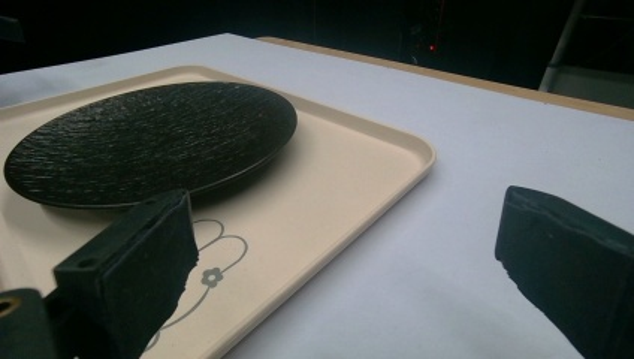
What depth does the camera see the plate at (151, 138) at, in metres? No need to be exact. 0.27 metres
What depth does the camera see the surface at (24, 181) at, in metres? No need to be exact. 0.20 metres
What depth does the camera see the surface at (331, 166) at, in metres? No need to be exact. 0.25 metres
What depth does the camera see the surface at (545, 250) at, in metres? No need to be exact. 0.08 metres
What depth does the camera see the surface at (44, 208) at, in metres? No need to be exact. 0.22 metres
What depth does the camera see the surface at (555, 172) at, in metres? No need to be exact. 0.24 metres
